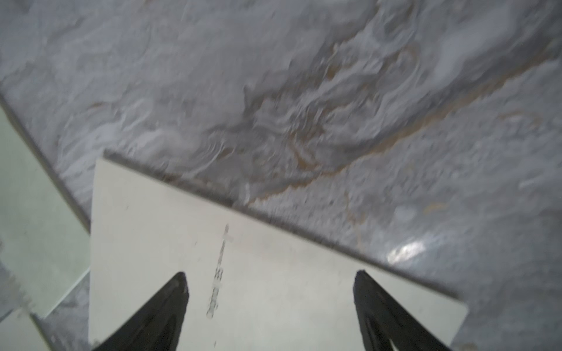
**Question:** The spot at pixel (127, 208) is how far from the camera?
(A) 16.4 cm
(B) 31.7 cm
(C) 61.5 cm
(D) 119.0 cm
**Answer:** (A)

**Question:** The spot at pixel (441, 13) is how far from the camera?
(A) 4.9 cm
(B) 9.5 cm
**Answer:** (B)

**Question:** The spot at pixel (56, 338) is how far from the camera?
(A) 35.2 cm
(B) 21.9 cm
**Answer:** (B)

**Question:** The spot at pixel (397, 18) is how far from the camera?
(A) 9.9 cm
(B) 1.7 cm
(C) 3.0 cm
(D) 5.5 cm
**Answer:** (A)

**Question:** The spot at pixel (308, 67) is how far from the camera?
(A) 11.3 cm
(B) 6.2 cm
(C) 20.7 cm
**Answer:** (A)

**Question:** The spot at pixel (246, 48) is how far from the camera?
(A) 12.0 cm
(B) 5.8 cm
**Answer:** (A)

